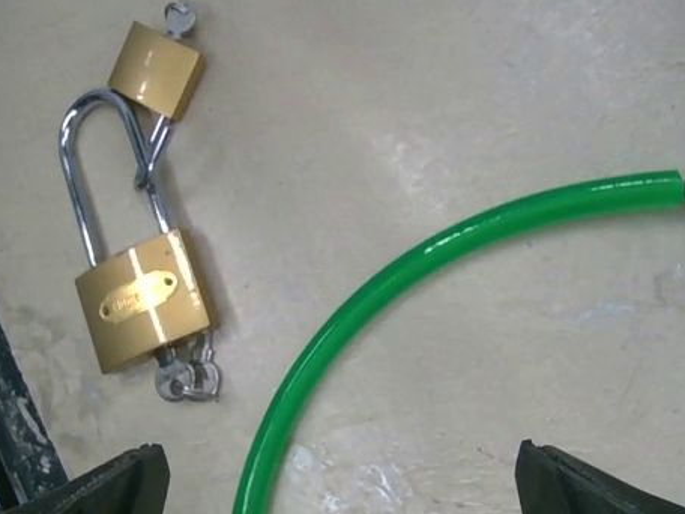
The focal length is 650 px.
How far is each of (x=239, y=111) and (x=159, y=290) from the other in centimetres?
8.5

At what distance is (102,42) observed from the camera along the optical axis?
317 mm

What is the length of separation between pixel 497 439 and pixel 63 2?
0.942 ft

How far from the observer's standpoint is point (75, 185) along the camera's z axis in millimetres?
306

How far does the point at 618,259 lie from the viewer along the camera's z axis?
0.238 metres

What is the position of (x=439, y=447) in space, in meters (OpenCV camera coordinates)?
(0.037, 0.073, 0.245)

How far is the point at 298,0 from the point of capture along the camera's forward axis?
291 millimetres

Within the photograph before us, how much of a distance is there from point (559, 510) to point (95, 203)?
10.03 inches

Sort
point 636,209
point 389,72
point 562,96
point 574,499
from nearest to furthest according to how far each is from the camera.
point 574,499 → point 636,209 → point 562,96 → point 389,72

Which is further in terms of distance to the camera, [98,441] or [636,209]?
[98,441]

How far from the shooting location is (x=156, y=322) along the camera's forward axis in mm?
268

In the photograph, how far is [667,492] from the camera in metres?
0.221

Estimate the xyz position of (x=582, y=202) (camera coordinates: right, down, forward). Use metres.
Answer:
(0.086, -0.019, 0.235)

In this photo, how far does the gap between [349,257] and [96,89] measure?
0.146 meters

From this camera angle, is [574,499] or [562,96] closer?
[574,499]

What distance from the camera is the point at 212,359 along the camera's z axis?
0.277 meters

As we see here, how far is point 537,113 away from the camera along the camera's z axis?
0.254 m

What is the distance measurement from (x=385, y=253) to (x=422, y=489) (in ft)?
0.306

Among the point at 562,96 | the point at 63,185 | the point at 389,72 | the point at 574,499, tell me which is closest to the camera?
the point at 574,499

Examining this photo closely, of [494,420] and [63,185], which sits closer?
[494,420]

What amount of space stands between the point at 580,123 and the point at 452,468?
0.456 ft

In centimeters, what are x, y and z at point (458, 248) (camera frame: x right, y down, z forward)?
(4.4, -0.3, 24.7)

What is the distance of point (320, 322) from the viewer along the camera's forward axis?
0.871 feet
